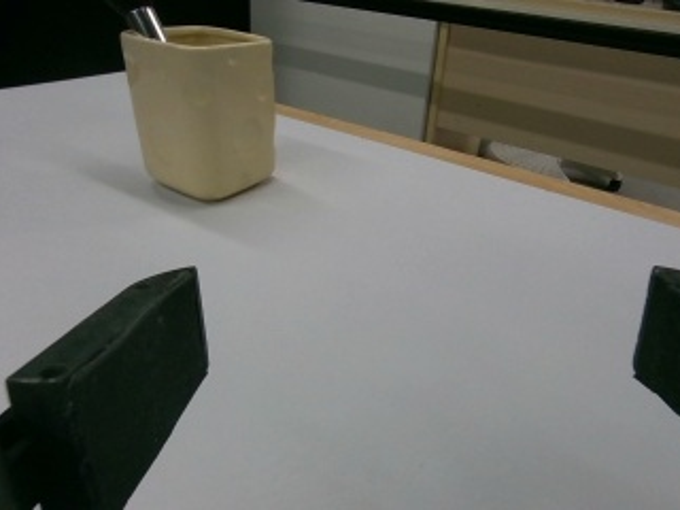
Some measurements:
From the camera's viewpoint, the farther of pixel column 298, row 485 and pixel column 678, row 137 is pixel column 678, row 137.
Along the viewing axis, pixel column 655, row 73 lies beyond pixel column 264, row 177 by seven hundred fifty-three millimetres.
The distance between the camera and pixel column 428, row 198 comes out to three hundred seventy-seven millimetres.
Pixel column 498, row 37 has a depth from the camera of one thousand three hundred thirty millimetres.
The distance between the camera and pixel column 332, row 200 comes out to three hundred sixty-seven millimetres.
The distance from pixel column 332, row 200 to pixel column 655, row 73 is one thousand two hundred ten millimetres.
A string stretched from pixel column 264, row 177 to pixel column 498, row 37 would measure one thousand two hundred thirty-six millimetres.
